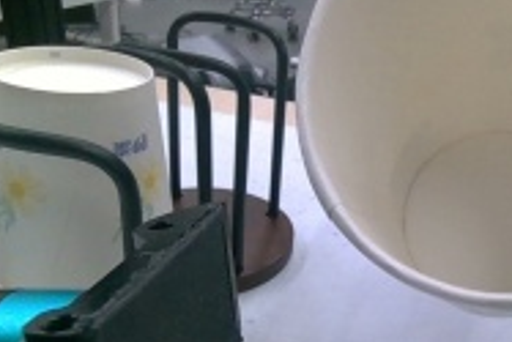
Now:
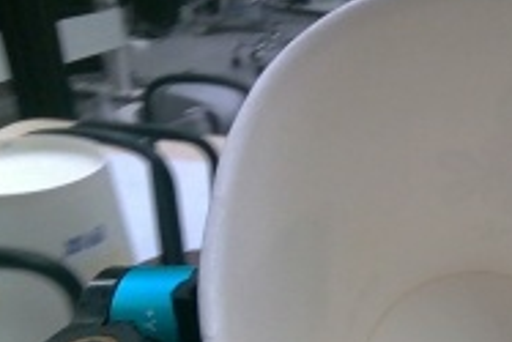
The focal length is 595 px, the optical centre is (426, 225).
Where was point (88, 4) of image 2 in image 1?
out of view
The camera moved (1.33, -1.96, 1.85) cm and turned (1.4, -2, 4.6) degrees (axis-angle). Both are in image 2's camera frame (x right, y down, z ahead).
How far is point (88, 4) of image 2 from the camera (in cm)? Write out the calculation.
Same point in image 1: out of view, so can't triangulate
Depth by eye ≈ 231.0 cm
